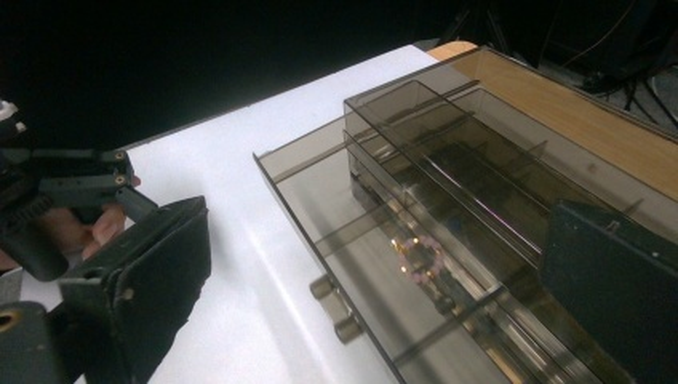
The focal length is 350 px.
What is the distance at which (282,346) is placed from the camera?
0.790 ft

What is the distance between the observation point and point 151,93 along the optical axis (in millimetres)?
509

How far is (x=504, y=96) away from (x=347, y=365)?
0.240 m

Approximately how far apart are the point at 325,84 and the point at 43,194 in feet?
1.095

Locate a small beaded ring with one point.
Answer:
[416, 255]

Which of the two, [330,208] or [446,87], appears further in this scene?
[330,208]

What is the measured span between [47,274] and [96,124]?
29.4 centimetres

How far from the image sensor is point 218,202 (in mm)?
338

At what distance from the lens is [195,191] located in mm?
352

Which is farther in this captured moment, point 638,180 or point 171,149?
point 171,149

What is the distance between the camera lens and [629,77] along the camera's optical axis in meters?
1.273

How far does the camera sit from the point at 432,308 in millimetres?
248

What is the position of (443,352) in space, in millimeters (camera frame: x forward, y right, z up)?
(227, 69, -106)

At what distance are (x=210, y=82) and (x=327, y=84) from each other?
8.13 inches

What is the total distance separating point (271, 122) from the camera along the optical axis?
1.372 ft

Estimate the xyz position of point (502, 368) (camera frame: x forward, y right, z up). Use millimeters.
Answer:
(213, 101, -109)

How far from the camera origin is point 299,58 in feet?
2.021

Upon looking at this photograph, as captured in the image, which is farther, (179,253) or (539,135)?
(539,135)
